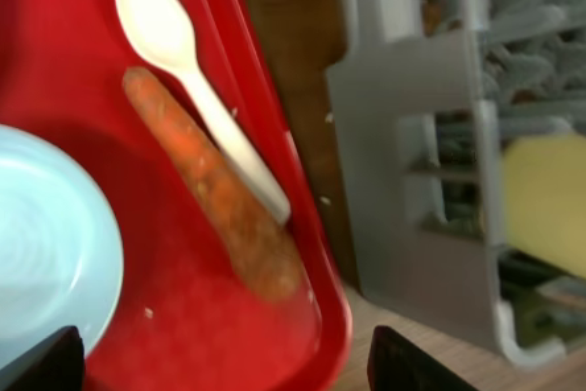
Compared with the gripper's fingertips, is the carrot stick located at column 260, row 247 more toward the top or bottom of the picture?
top

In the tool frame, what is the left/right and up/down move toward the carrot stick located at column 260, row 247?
1.6 centimeters right; 5.0 centimeters down

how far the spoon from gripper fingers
17.8 centimeters

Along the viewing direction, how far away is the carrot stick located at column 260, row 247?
22.3 centimeters

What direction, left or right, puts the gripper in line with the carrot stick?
right

